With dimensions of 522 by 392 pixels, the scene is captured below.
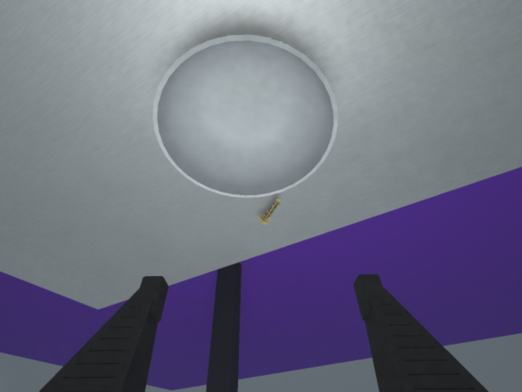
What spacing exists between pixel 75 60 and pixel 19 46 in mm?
37

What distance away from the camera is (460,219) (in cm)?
170.7

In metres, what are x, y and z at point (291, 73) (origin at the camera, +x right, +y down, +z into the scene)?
(0.023, -0.091, 0.205)

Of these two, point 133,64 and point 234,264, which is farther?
point 234,264

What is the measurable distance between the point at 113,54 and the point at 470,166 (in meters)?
0.35

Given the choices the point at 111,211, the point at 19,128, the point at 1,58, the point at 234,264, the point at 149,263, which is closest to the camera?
the point at 1,58

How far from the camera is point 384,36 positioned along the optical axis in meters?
0.20

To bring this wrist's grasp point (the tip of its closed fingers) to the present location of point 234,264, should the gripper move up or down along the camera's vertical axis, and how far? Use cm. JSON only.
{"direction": "down", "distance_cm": 45.0}

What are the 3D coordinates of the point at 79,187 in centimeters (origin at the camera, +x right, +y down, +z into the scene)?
(-19.8, -0.9, 30.2)

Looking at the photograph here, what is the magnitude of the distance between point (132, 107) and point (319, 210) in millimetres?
228

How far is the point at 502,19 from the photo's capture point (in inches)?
7.71

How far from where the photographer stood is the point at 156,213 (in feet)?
1.10

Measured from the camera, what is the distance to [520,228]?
70.43 inches

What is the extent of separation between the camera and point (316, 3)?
186mm

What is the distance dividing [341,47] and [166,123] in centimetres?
14.3

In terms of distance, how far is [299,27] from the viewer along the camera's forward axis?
197 mm

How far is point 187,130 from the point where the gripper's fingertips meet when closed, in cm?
15.8

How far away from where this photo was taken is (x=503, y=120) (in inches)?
10.03

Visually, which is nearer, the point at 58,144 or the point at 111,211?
the point at 58,144

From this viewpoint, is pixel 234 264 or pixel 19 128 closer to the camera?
pixel 19 128

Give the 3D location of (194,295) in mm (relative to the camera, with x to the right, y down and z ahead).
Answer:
(-571, 859, 2378)

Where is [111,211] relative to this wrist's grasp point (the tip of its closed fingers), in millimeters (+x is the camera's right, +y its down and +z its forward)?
(-179, -19, 211)

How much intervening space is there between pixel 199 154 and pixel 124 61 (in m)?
0.09

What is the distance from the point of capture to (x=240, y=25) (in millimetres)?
195

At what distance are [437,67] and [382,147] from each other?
0.08 m

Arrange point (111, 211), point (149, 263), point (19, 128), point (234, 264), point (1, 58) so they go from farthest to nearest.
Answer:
1. point (234, 264)
2. point (149, 263)
3. point (111, 211)
4. point (19, 128)
5. point (1, 58)
